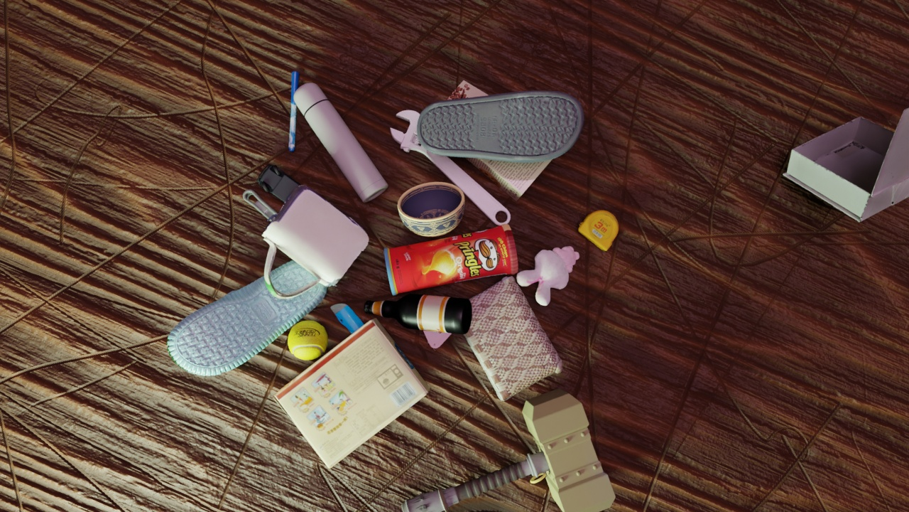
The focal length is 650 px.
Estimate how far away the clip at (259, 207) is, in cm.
111.8
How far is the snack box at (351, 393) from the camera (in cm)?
107.9
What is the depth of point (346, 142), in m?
1.09
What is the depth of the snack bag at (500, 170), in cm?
112.5
